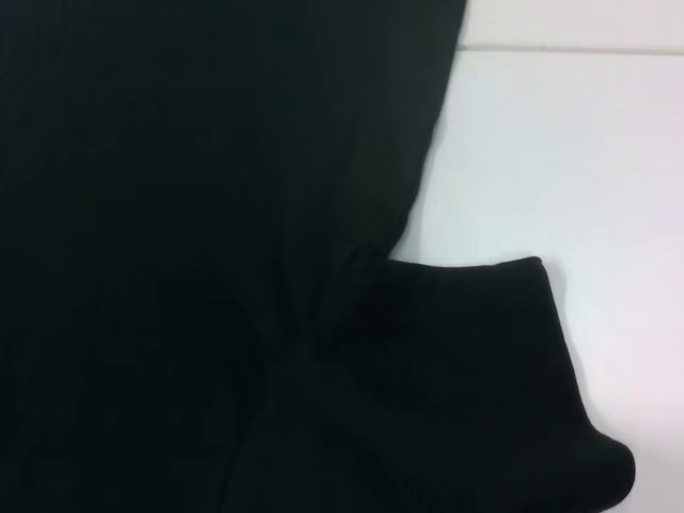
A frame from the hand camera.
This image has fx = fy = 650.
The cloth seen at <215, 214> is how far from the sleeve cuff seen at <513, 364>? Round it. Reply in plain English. In the real scene, the sleeve cuff seen at <513, 364> and the cloth seen at <215, 214> are separated by 16 cm, point to point.
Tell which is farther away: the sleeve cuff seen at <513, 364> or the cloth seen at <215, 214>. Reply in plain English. Comparing how far the sleeve cuff seen at <513, 364> and the cloth seen at <215, 214> are from the camera, the farther is the cloth.
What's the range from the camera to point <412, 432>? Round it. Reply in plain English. The depth of point <412, 432> is 25 cm.
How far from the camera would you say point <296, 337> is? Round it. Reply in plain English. The camera sees point <296, 337> at a depth of 28 cm.
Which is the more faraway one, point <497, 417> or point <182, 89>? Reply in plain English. Comparing how far point <497, 417> and point <182, 89> are from the camera, the farther is point <182, 89>.
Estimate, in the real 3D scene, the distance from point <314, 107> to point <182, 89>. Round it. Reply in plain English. The vector from point <314, 107> to point <182, 89> has a length of 9 cm.
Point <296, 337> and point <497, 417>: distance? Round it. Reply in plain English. The straight-line distance between point <296, 337> and point <497, 417> is 9 cm.
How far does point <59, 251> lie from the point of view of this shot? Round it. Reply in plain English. Point <59, 251> appears at a camera distance of 34 cm.
